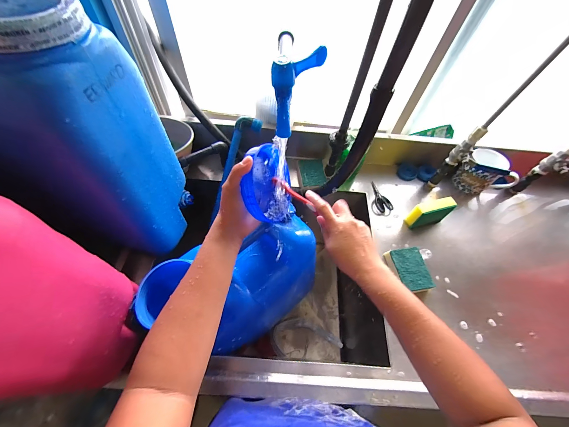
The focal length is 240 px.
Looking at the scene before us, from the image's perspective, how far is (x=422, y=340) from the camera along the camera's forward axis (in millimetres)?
304

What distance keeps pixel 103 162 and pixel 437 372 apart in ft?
1.623

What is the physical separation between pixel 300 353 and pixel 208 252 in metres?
0.606

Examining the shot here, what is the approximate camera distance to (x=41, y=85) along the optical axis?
0.770 ft

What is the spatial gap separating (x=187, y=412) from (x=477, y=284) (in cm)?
63.3

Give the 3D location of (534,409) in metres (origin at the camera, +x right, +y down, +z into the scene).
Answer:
(0.450, 0.352, 0.431)

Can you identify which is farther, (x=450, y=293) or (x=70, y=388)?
(x=450, y=293)

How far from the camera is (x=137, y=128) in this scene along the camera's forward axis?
0.341 meters

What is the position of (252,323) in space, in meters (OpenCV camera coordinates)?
(-0.067, 0.229, 0.498)

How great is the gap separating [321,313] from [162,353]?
65.3 cm

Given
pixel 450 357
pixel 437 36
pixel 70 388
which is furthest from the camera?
pixel 437 36

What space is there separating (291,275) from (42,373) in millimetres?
366

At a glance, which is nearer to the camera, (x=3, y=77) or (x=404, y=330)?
(x=3, y=77)

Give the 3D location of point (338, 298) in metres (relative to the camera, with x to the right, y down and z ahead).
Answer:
(0.192, 0.304, 0.859)

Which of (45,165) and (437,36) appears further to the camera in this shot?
(437,36)

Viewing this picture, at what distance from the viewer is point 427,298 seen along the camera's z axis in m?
0.551

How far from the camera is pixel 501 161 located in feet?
2.048

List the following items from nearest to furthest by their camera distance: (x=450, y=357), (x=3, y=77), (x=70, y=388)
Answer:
(x=3, y=77)
(x=450, y=357)
(x=70, y=388)

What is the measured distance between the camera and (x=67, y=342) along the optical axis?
11.41 inches

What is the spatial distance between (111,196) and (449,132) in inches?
34.51

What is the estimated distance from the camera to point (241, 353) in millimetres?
729

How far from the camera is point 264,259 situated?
0.462 m

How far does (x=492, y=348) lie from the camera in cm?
48.7
